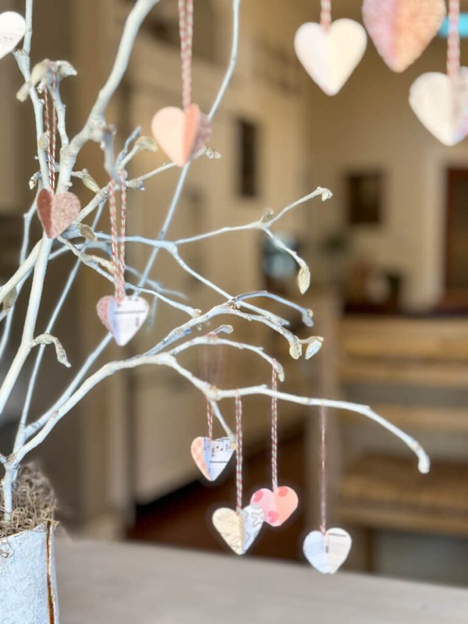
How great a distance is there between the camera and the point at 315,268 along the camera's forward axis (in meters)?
6.39

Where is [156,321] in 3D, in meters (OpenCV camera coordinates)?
(-0.33, 0.04, 3.19)

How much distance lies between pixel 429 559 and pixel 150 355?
71.0 inches

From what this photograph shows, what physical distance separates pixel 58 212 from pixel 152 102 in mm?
2894

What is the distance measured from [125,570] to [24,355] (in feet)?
1.44

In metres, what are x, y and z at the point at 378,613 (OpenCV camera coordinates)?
(0.15, 0.31, 0.77)

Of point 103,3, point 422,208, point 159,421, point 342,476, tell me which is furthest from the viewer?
point 422,208

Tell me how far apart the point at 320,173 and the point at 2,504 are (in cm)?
592

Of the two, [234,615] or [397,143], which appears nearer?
[234,615]

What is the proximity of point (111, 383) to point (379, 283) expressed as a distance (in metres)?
3.65

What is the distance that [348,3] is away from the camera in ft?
17.9

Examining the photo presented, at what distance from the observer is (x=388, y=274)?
6.13 metres

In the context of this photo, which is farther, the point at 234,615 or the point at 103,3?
the point at 103,3

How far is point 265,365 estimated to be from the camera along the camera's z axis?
4.32 meters

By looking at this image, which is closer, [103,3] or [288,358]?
[103,3]

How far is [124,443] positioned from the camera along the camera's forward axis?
10.2 feet

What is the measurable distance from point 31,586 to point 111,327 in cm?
23

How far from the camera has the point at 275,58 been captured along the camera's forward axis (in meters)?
4.85

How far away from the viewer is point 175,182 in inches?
135

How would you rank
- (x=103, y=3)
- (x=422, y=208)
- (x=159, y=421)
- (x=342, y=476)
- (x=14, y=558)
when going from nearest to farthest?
(x=14, y=558) → (x=342, y=476) → (x=103, y=3) → (x=159, y=421) → (x=422, y=208)

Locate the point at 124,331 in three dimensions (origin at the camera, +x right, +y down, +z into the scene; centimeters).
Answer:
(-7, 1, 47)

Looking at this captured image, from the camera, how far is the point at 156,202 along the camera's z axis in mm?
3201

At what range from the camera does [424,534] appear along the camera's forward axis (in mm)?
2100
